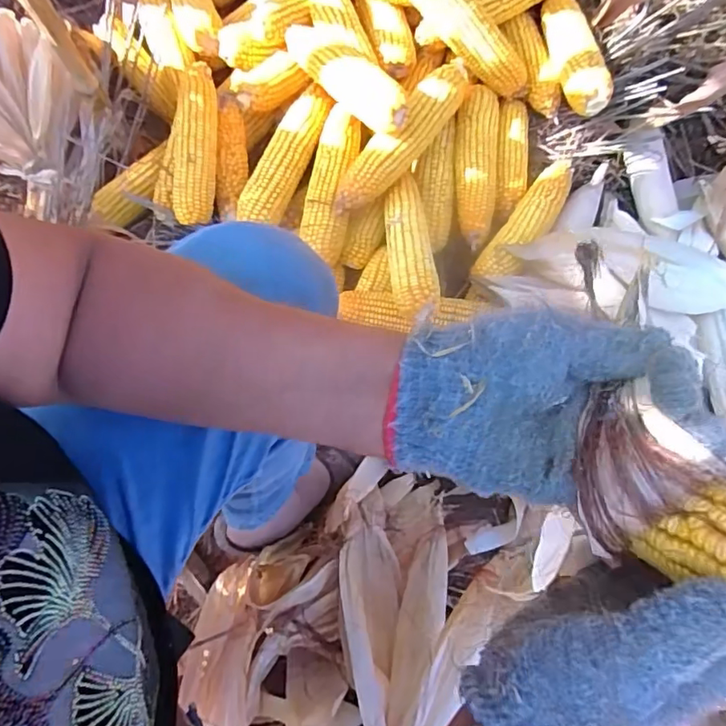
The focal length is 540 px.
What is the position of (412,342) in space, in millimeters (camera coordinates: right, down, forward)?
(24, -10, 260)

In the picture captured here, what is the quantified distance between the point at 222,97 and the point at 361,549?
63.3cm

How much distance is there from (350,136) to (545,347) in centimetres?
54.8

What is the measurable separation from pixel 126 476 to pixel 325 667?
0.389 metres

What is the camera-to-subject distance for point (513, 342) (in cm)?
24.4

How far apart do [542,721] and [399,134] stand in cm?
60.9

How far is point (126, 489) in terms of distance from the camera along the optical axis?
0.377m

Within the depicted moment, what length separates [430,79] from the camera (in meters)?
0.689

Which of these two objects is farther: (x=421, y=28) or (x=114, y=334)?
(x=421, y=28)

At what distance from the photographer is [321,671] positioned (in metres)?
0.625

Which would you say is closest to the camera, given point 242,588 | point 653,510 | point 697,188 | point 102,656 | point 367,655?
point 653,510

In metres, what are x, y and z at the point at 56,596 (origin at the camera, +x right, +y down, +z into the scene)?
(-0.143, 0.109, 0.258)

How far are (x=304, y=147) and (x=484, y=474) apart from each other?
57.3cm

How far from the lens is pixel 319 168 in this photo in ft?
2.273

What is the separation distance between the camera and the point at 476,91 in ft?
2.424

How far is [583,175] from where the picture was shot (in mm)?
749

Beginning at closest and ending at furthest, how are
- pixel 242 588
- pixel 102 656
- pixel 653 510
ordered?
1. pixel 653 510
2. pixel 102 656
3. pixel 242 588

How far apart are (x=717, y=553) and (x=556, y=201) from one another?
0.586 meters

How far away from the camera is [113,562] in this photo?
0.997 ft

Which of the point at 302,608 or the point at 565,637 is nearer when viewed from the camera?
the point at 565,637

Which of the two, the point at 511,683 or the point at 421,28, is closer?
the point at 511,683

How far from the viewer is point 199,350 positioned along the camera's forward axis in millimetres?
284

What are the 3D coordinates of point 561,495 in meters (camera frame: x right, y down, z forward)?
(0.095, 0.063, 0.255)
